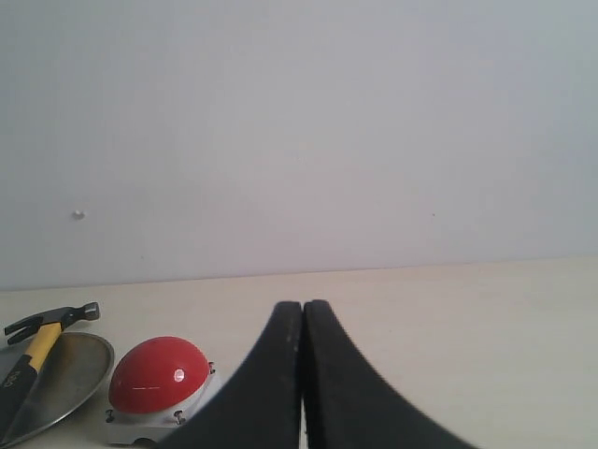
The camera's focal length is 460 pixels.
Tell me how far into the scene the point at 436,224 sits, measured from the camera. Reply in plain English.
Answer:
From the lens, the point at 436,224 is about 25.7 in away.
What distance separates the point at 513,413 from the camera? Reply in plain English.
Answer:
The z-distance from the camera to the point at 513,413 is 15.7 in.
Would you say the point at 120,75 is behind the point at 383,332, depth-wise, from the camera's view? Write 1 for yes and 0 for no.
Answer:
1
At what distance from the camera does the point at 391,214 appear? Reply in plain English.
Answer:
From the viewpoint of this photo, the point at 391,214 is 25.7 in away.
Tell me the distance from the viewpoint to the point at 99,126. Reply in plain English.
Answer:
By my estimate, the point at 99,126 is 25.5 in from the camera.
What distance separates the point at 377,146 from the camera? Reply in plain English.
Answer:
Relative to the camera, the point at 377,146 sits at a depth of 24.3 in.
How much distance lies between the point at 391,214 and the point at 120,75, point to point? Reply in plain English.
Answer:
The vector from the point at 391,214 to the point at 120,75 has a length of 16.3 in.
